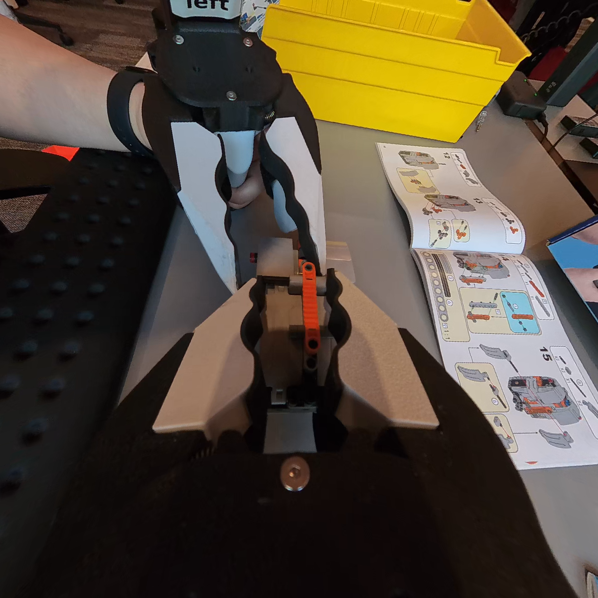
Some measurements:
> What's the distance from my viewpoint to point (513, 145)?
376 millimetres.
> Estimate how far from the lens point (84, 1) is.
2083 millimetres.
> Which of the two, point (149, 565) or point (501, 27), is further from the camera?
Point (501, 27).
